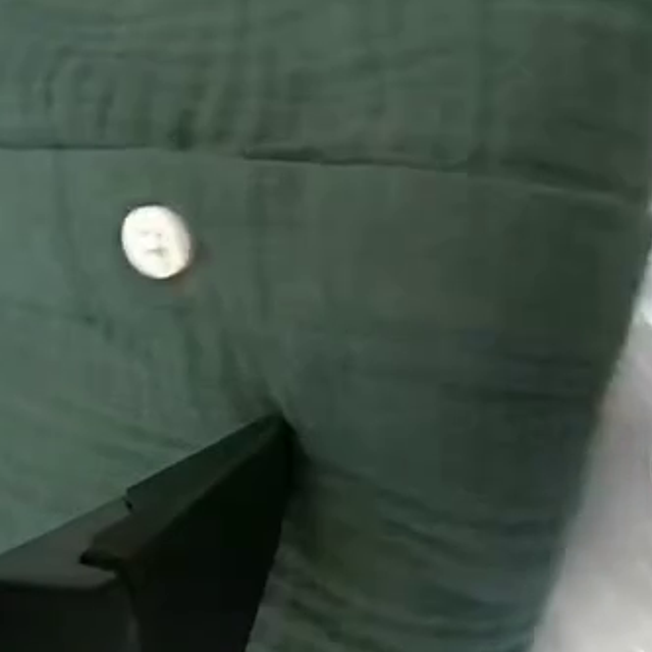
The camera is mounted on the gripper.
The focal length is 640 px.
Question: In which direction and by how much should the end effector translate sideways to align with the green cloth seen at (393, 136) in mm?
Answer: left 13 mm

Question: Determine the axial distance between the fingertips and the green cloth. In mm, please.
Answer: about 6 mm

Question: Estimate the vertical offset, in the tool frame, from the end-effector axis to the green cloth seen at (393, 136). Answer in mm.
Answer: up 50 mm

